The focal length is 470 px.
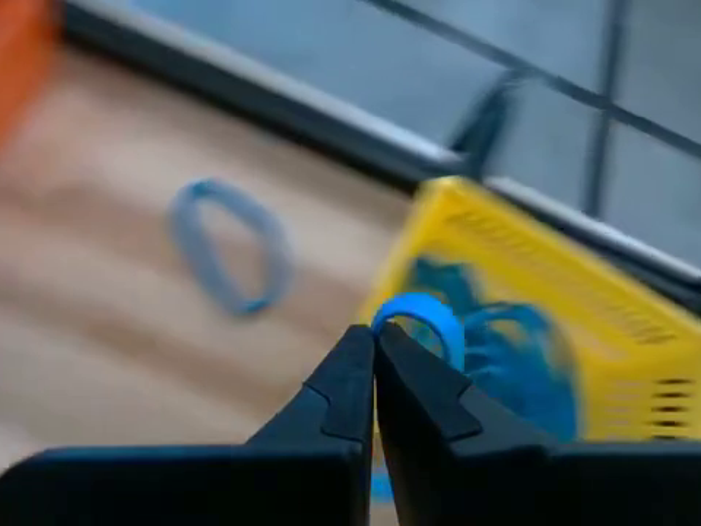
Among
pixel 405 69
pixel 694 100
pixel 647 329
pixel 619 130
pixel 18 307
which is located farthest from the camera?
pixel 694 100

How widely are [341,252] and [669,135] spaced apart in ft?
6.518

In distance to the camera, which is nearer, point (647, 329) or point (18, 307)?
point (18, 307)

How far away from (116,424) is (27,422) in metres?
0.034

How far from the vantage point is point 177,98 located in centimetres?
26.0

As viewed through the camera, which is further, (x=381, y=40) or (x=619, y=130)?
(x=619, y=130)

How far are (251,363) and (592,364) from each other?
6.98 inches

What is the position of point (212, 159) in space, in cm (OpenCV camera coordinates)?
(-7.5, -5.5, 25.2)

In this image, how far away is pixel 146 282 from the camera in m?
0.219

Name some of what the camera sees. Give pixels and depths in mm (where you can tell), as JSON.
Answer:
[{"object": "blue rubber band", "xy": [425, 320]}, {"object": "yellow basket", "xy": [558, 344], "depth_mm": 238}]

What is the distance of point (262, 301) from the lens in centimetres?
22.9

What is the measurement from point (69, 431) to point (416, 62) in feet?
4.780

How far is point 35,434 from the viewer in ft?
0.606

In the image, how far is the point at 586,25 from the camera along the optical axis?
1911 mm

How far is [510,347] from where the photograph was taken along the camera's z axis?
0.233 metres

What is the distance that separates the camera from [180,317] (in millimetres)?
217

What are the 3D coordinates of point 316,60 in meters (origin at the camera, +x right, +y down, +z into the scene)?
(-0.098, -0.566, 1.321)

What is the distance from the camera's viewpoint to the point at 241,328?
0.223m
